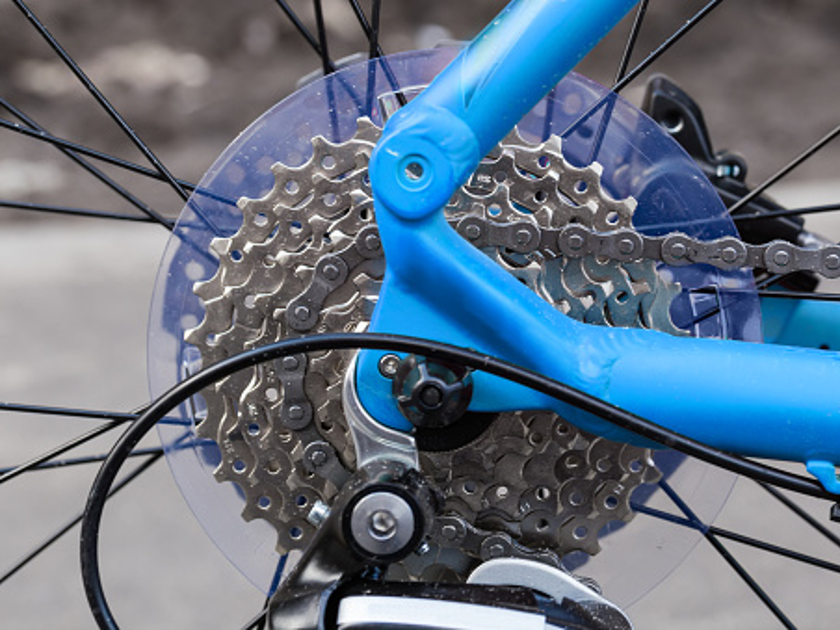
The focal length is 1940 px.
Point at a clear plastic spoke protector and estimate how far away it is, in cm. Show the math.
Pixel: (584, 144)
Edge pixels: (160, 272), (757, 316)
Apparent size = sqrt((757 - 160)**2 + (316 - 272)**2) = 599 px
Actual size ~ 14.9 cm
Distance = focal length * actual size / apparent size = 1940 * 14.9 / 599 = 48.3 cm
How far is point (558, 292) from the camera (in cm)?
46.6
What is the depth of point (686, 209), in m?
0.48
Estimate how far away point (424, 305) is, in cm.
44.2
